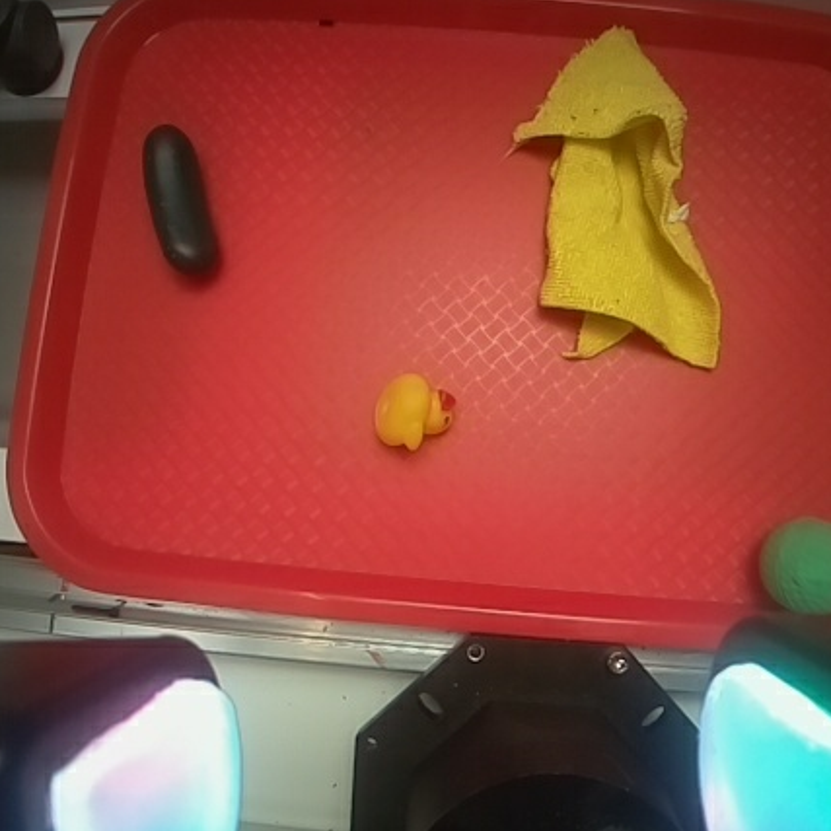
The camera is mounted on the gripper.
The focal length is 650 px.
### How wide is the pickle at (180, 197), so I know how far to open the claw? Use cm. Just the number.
2.6

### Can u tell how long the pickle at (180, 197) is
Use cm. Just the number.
7.3

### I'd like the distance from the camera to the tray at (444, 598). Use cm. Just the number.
28.8

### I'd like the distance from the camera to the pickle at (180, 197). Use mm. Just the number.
295

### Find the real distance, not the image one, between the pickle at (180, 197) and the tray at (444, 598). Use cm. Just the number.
22.3

